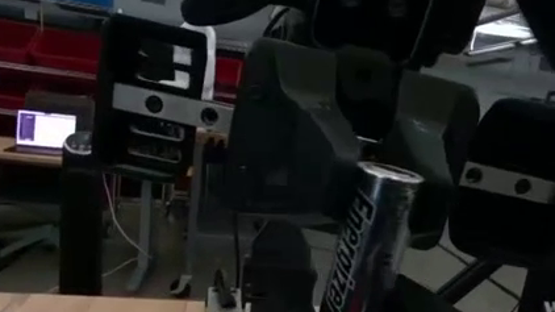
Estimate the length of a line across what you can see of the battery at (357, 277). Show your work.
Real span: about 1.3 cm
Edges: (331, 270), (392, 288)
Apparent span = sqrt((392 - 331)^2 + (288 - 270)^2) = 64 px
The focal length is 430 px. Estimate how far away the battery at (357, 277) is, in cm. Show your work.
Depth = focal length * real span / apparent span = 430 * 1.3 / 64 = 8.7 cm
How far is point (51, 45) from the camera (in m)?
3.27
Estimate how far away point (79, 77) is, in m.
3.27
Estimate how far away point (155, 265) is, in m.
2.80
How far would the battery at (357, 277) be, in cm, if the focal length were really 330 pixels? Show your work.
Depth = focal length * real span / apparent span = 330 * 1.3 / 64 = 6.7 cm
